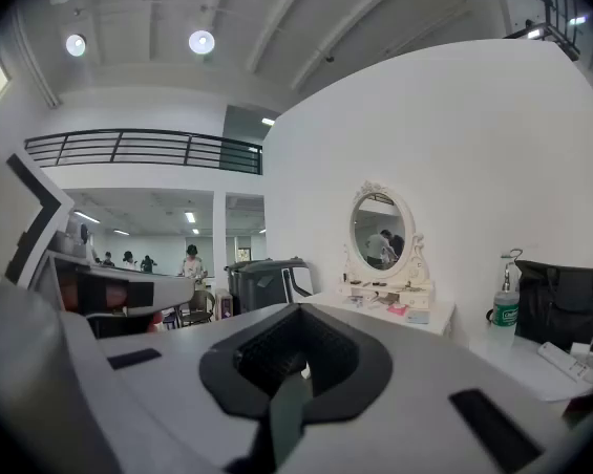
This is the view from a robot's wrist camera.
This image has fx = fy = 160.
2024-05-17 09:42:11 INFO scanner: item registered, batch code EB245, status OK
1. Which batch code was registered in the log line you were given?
EB245
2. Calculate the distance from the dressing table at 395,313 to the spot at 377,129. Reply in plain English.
About 123.2 centimeters.
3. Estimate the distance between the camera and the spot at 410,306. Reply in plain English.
It's 73.0 centimeters away.
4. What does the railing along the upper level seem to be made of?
It seems to be made of dark painted metal.
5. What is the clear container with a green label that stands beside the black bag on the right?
A pump bottle
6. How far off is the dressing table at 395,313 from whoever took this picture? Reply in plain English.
I'd estimate 71.6 centimeters.
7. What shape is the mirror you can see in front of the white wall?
The mirror is oval.
